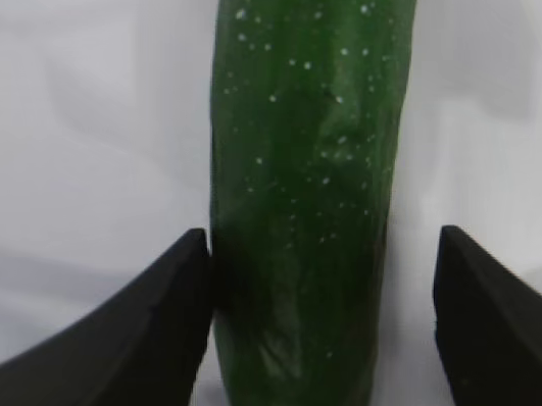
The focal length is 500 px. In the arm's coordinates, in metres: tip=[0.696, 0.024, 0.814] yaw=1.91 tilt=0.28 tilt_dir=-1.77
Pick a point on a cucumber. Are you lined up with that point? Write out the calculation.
Cucumber: at (308, 165)
Going straight down, the gripper lands at: (320, 262)
Error right in the image: about 0.000 m
Error up in the image: about 0.028 m
Image right, in the arm's axes = (cos(yaw), sin(yaw)) = (cos(1.91), sin(1.91)) = (-0.333, 0.943)
Image up, in the arm's axes = (-sin(yaw), cos(yaw)) = (-0.943, -0.333)
Move = error right * image right + error up * image up = 0.000 * (-0.333, 0.943) + 0.028 * (-0.943, -0.333) = (-0.026, -0.009) m
New position = tip + move = (0.696, 0.024) + (-0.026, -0.009) = (0.670, 0.015) m
Distance to move = sqrt((-0.026)^2 + (-0.009)^2) = 0.028 m
Lined up (within 0.02 m)? 0.028 >= 0.02, so no
